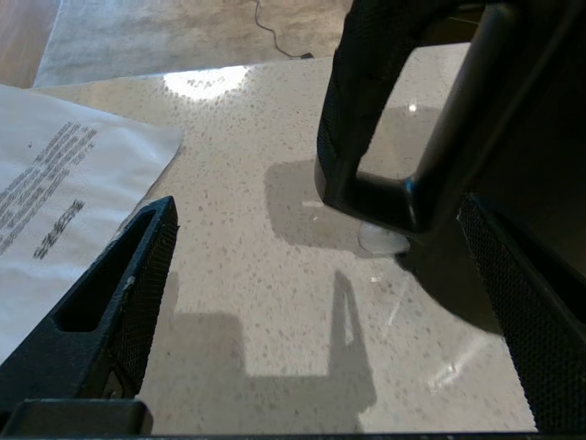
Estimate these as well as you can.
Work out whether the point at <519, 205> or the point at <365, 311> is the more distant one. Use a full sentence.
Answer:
Depth comparison of the point at <519, 205> and the point at <365, 311>: the farther is the point at <365, 311>.
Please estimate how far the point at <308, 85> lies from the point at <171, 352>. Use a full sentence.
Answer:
A string stretched from the point at <308, 85> to the point at <171, 352> would measure 246 millimetres.
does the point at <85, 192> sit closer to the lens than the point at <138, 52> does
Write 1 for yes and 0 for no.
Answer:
1
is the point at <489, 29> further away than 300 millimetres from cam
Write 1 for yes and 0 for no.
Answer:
0
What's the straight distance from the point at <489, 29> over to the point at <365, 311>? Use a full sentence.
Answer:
The direct distance between the point at <489, 29> and the point at <365, 311> works out to 157 millimetres.
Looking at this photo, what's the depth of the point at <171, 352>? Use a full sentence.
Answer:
The depth of the point at <171, 352> is 221 millimetres.
